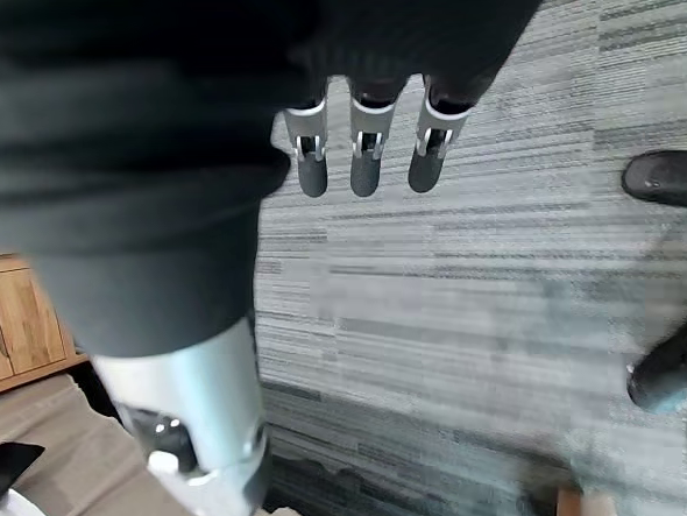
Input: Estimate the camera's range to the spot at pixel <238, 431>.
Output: 8.9 cm
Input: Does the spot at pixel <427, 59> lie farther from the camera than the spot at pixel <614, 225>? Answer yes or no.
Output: No
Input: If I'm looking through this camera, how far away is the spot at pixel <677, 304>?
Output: 53.3 cm
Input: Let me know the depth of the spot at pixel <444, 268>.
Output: 71.2 cm
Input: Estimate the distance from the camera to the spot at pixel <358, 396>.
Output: 87.5 cm
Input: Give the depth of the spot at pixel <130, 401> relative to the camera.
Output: 7.9 cm
